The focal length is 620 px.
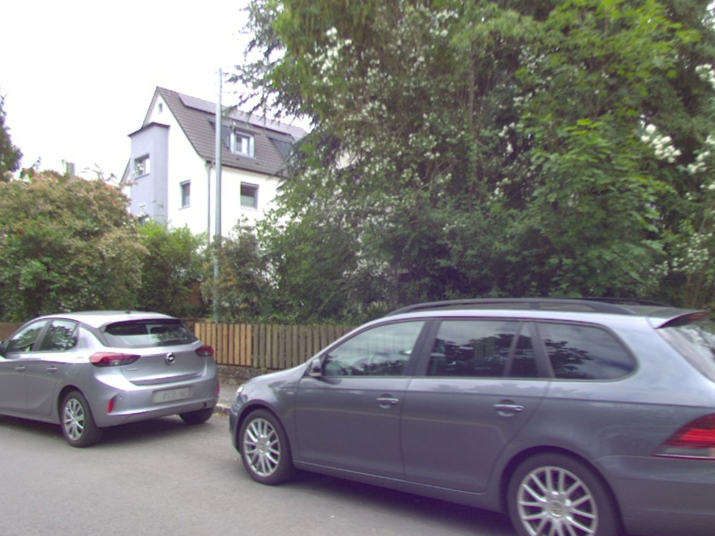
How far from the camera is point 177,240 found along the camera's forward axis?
2402cm

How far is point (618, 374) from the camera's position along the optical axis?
339cm

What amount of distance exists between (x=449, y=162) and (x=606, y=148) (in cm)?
229

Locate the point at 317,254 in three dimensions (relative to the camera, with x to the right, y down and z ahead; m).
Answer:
(-0.73, -0.23, 11.70)

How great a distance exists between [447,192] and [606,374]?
5.88 m

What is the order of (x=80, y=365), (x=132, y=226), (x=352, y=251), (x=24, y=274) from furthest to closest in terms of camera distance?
(x=132, y=226) → (x=24, y=274) → (x=352, y=251) → (x=80, y=365)

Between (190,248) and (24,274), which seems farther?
(190,248)

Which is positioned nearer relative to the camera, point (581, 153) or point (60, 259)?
point (581, 153)

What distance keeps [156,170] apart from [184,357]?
2662 centimetres

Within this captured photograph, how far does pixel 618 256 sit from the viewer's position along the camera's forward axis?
7.39 meters

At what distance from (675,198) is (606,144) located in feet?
6.40

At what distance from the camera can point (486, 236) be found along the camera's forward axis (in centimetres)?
790

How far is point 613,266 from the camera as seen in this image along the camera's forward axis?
7140 mm

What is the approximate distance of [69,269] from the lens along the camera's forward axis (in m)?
15.8

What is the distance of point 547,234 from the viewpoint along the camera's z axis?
803cm

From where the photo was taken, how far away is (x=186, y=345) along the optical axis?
23.3 ft

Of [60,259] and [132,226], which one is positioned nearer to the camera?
[60,259]

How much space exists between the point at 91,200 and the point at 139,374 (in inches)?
455

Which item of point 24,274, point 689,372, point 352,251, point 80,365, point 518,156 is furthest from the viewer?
point 24,274

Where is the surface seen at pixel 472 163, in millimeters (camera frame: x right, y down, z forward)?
(1635, -1433, 8857)

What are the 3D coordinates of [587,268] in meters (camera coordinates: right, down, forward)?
(2.71, 0.01, 7.26)

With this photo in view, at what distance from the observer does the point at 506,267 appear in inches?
311

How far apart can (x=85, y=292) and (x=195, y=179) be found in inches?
601
